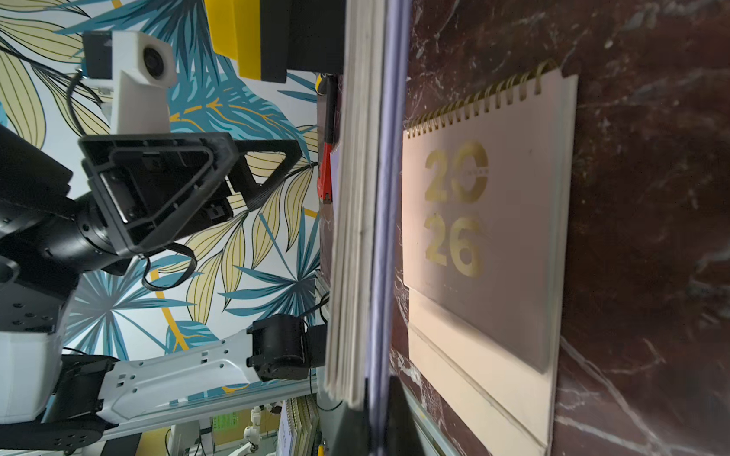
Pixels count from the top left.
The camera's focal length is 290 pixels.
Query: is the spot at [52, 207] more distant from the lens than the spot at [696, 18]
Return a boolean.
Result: true
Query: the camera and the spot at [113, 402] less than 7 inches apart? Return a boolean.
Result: false
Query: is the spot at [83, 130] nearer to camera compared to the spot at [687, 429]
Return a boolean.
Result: false
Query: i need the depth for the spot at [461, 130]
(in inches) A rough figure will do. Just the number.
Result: 7
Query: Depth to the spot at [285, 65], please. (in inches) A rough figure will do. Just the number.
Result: 13
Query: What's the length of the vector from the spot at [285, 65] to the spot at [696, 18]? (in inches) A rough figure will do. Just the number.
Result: 13
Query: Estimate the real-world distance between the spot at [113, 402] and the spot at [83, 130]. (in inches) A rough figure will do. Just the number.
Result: 19
